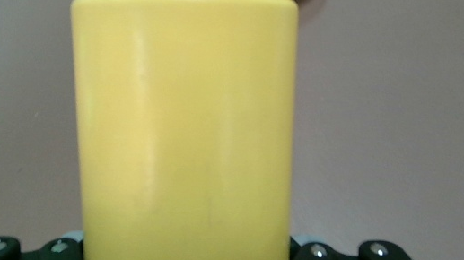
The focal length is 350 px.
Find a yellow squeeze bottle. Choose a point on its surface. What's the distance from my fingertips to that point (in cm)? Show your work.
Where the fingertips would meet: at (199, 212), depth ≈ 16.4 cm
Yellow squeeze bottle: at (185, 13), depth ≈ 7.3 cm
Forward = object depth - fingertip depth = 7.3 - 16.4 = -9.1 cm
Right of the fingertips ≈ 0.3 cm
Down from the fingertips ≈ -7.5 cm
Distance = sqrt(forward^2 + right^2 + down^2) = sqrt((-9.1)^2 + 0.3^2 + (-7.5)^2) = 11.8 cm
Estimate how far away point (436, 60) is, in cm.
33.5
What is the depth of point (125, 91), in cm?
7.7
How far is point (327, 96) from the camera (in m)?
0.31
